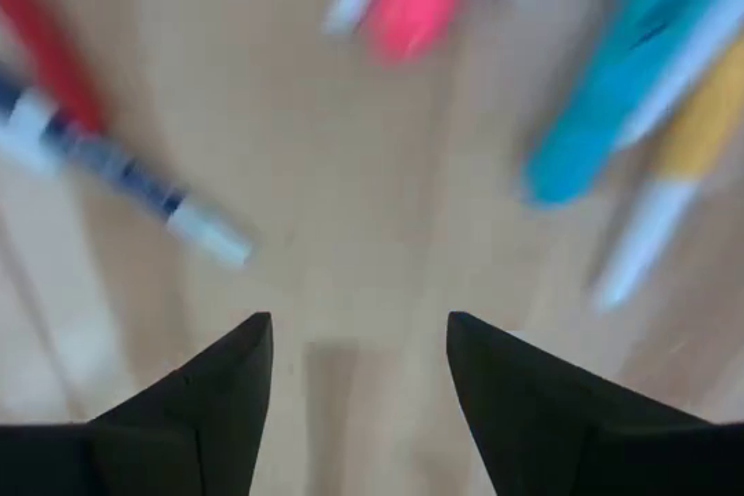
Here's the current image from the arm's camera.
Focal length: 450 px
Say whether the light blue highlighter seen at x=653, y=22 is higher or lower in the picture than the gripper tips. Higher
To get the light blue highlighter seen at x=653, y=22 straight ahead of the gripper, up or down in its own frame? Up
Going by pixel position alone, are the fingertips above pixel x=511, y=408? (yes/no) Yes
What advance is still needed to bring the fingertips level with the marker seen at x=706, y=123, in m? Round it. 0.03 m
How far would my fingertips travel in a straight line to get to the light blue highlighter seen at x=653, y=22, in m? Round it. 0.10 m
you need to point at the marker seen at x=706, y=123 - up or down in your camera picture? Up
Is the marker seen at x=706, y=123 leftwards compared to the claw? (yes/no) No
